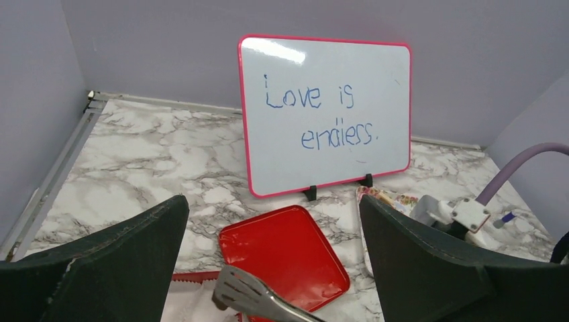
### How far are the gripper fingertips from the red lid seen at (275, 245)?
15.3 inches

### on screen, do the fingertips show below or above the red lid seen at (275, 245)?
above

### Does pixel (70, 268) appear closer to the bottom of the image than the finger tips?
yes

